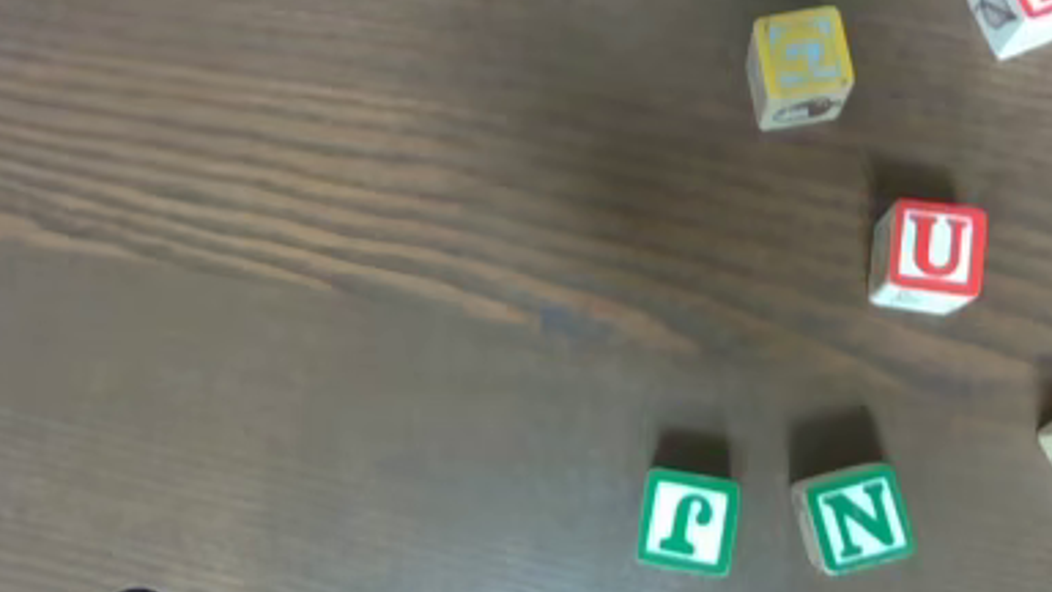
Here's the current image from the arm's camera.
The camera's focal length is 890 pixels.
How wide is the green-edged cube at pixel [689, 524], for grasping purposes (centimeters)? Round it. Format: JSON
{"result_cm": 3}
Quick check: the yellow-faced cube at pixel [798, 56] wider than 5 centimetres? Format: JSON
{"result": false}
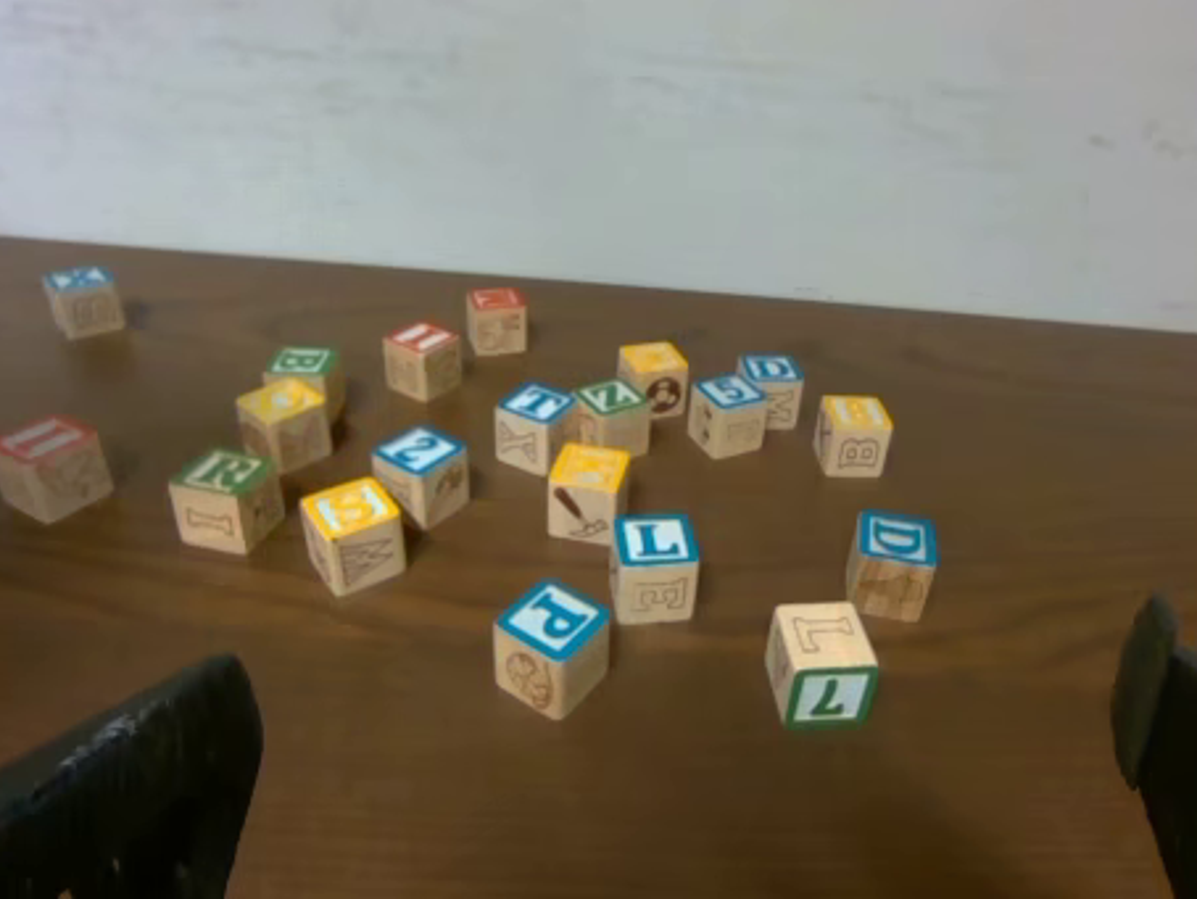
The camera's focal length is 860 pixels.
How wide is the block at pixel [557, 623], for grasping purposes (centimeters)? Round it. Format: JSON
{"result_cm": 4}
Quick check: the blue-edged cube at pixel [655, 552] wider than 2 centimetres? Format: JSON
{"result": true}
